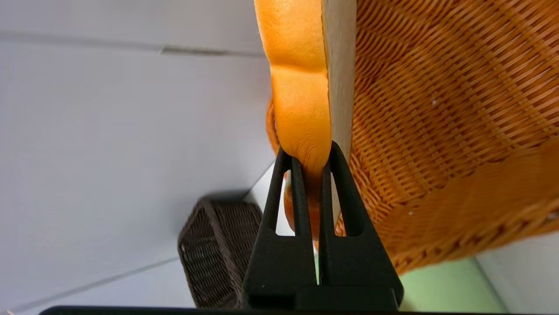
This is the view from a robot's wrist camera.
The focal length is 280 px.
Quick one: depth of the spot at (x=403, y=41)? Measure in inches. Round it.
About 10 in.
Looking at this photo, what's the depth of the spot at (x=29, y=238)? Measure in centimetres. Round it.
About 39 cm.
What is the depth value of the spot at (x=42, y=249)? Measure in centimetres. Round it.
About 44 cm.
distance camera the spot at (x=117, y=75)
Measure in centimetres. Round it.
About 22 cm.
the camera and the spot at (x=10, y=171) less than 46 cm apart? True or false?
True.
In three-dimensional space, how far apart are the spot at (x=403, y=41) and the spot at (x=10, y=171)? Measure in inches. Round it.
About 15 in.
